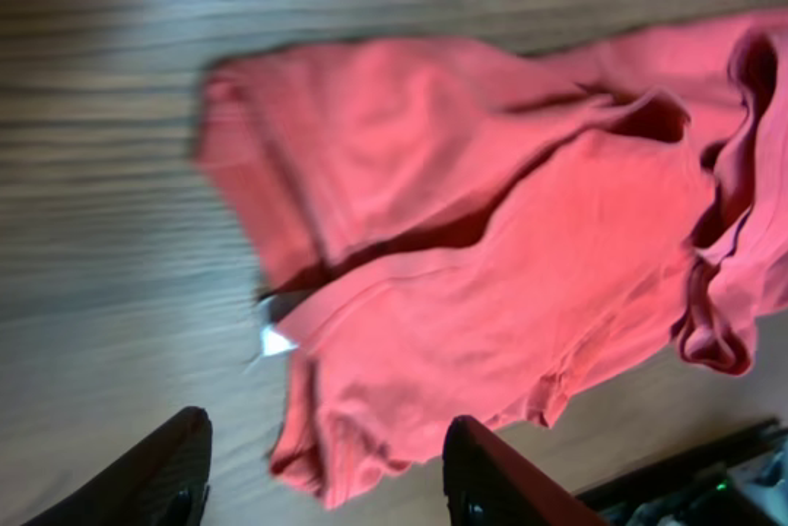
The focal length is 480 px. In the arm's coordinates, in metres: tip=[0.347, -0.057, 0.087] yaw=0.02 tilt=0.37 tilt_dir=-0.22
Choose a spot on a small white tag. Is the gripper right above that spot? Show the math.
Small white tag: pixel (279, 341)
Going straight down, the gripper lands at: (235, 226)
Error right in the picture: about 0.014 m
Error up in the picture: about -0.058 m
Picture right, in the arm's axes = (cos(yaw), sin(yaw)) = (cos(0.02), sin(0.02)) = (1.000, 0.020)
Picture up, in the arm's axes = (-sin(yaw), cos(yaw)) = (-0.020, 1.000)
Move = error right * picture right + error up * picture up = 0.014 * (1.000, 0.020) + (-0.058) * (-0.020, 1.000) = (0.015, -0.058) m
New position = tip + move = (0.347, -0.057) + (0.015, -0.058) = (0.362, -0.115) m
Distance to move = sqrt(0.015^2 + (-0.058)^2) = 0.060 m
Lined up (within 0.02 m)? 0.060 >= 0.02, so no
